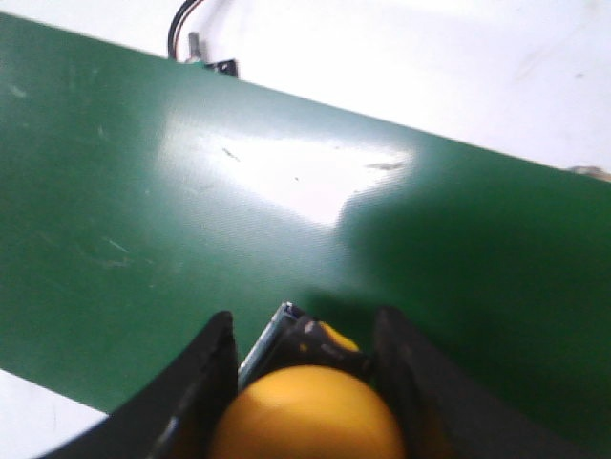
Q1. Give me the depth of the spot at <275, 28>. Reply in plain English.
A1. Looks like 26.4 centimetres.

Q2. Judging from the image, how far is the spot at <317, 179> from the spot at <320, 329>? Reply in plain English.
A2. It's about 8.1 centimetres.

Q3. what depth is the spot at <320, 329> at
Reply in plain English.
A3. Roughly 11.7 centimetres.

Q4. Can you estimate how far the spot at <73, 208> is from the spot at <20, 250>? Reply in plain English.
A4. Straight line: 3.1 centimetres.

Q5. Depth to the spot at <20, 250>, please. Reply in plain English.
A5. Around 21.0 centimetres.

Q6. Tell me the distance between the spot at <275, 28> and the spot at <236, 34>. Reply in plain English.
A6. Estimated: 2.3 centimetres.

Q7. Let me know whether the spot at <317, 179> is farther from the camera than 8 centimetres. (Y/N)
A7. Y.

Q8. For this image, determine the depth of the spot at <236, 34>. Reply in plain English.
A8. It's roughly 26.7 centimetres from the lens.

